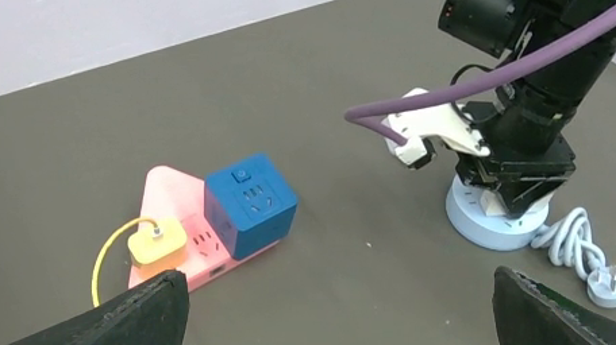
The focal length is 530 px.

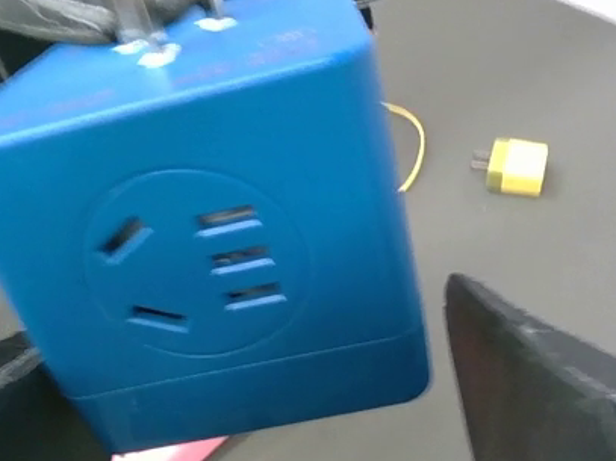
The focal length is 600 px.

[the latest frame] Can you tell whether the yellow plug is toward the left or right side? Right
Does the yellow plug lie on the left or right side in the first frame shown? Left
